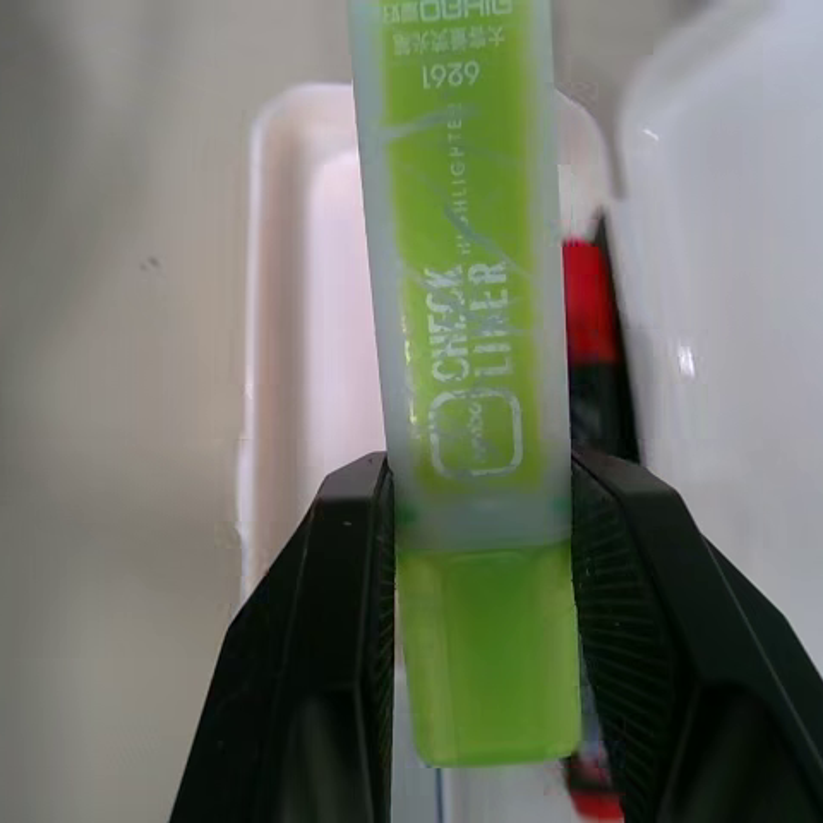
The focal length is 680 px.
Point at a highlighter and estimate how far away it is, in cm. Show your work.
Pixel: (467, 414)
Edges: (381, 386), (566, 375)
Size in pixels = √((566 − 381)² + (386 − 375)²) = 185 px
True size ≈ 2.4 cm
Depth = focal length × true size / size in pixels = 680 × 2.4 / 185 = 8.8 cm
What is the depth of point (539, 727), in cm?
9.8
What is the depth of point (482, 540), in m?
0.092
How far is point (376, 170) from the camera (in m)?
0.086
